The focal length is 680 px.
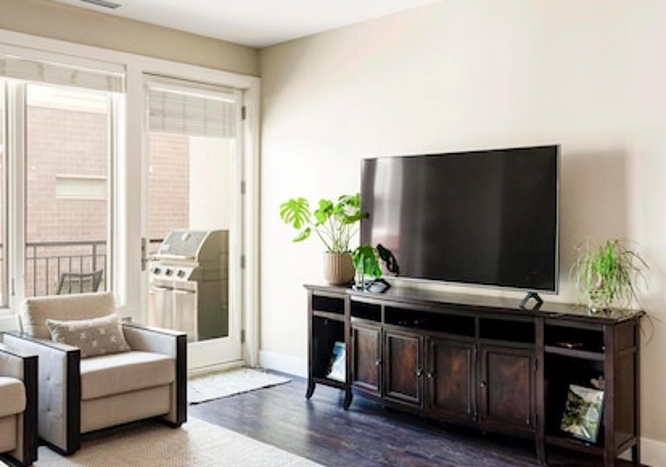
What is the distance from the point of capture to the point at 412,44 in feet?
15.1

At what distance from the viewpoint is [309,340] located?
466 centimetres

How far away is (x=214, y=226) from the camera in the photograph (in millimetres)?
5474

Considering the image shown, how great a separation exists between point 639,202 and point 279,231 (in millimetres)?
2781

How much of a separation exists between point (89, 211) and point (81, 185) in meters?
0.19

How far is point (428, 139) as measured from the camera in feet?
14.8

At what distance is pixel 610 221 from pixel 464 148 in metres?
1.01

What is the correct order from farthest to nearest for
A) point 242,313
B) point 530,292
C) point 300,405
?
point 242,313 > point 300,405 > point 530,292

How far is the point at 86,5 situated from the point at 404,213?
2.50m

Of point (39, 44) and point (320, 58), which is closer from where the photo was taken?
point (39, 44)

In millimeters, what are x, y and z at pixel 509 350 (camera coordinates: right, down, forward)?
(930, 618, 3628)

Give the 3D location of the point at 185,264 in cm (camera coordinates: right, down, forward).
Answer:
(-115, 24, 526)

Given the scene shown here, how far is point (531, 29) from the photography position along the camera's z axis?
3995mm

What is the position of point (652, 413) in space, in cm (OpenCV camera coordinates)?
(163, 92, 353)

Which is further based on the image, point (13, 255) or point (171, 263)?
point (171, 263)

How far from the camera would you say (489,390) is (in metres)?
3.71

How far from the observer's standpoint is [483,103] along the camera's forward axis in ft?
13.9

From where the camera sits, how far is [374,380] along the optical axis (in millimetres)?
4280

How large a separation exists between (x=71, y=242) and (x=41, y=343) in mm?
1060

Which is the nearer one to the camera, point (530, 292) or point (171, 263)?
point (530, 292)

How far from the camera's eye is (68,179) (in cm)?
456

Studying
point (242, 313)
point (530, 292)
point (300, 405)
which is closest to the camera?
point (530, 292)

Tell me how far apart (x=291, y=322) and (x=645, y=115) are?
9.75 feet
